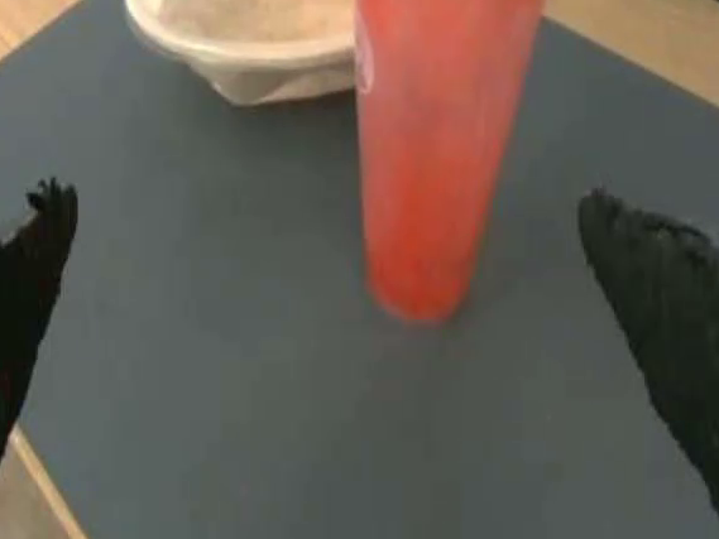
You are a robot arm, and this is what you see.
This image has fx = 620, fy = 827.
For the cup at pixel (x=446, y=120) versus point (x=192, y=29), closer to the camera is the cup at pixel (x=446, y=120).
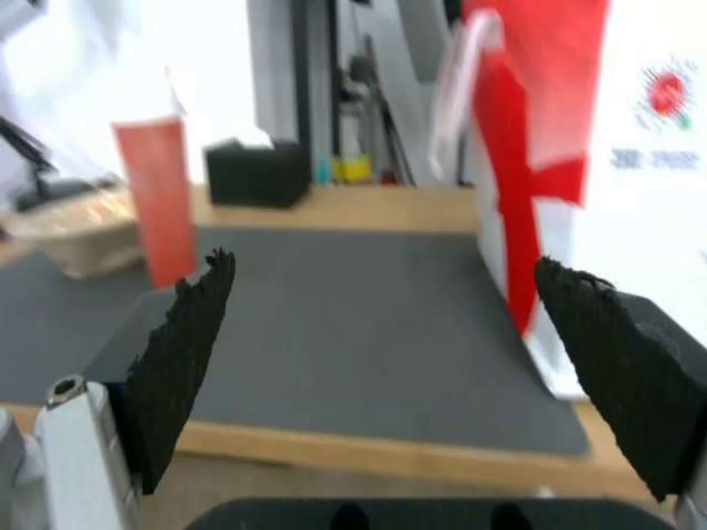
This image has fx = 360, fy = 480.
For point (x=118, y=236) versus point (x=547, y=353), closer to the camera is point (x=547, y=353).
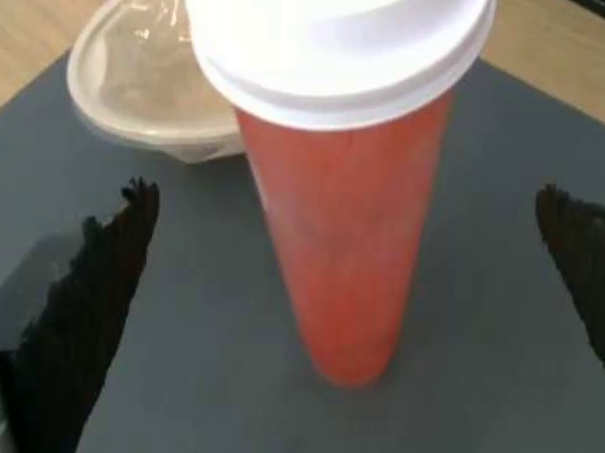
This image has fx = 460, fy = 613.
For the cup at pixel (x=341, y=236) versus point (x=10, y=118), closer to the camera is the cup at pixel (x=341, y=236).
